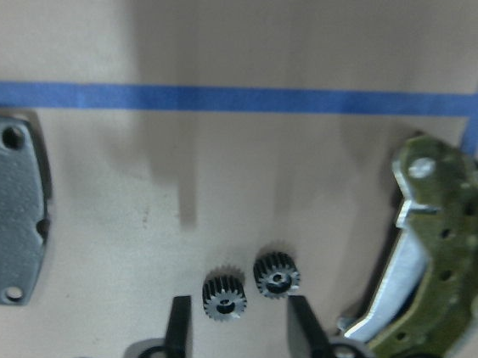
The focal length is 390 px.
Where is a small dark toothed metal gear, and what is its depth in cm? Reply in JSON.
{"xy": [277, 274], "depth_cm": 19.5}
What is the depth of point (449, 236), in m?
0.180
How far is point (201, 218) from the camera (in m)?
0.183
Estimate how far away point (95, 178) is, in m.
0.168
